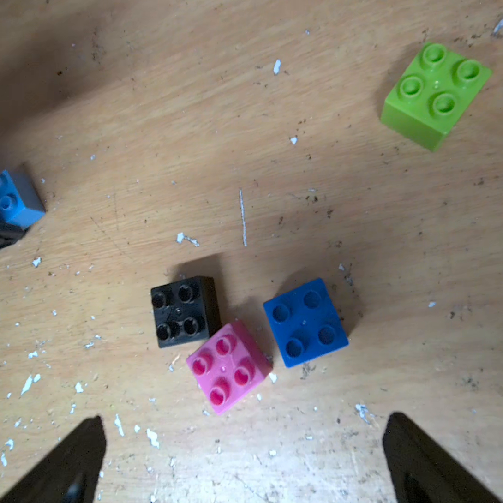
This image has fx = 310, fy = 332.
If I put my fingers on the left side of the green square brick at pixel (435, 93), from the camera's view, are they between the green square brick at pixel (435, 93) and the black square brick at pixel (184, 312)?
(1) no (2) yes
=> 2
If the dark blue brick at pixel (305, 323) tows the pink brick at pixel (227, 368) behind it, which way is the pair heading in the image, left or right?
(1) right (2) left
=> 1
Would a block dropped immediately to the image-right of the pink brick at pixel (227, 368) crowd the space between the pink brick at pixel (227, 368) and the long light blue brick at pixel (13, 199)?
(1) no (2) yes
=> 1
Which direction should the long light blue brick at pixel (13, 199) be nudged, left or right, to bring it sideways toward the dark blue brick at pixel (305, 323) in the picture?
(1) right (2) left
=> 1
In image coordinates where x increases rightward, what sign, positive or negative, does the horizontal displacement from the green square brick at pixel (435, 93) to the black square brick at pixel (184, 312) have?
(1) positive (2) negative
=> 2
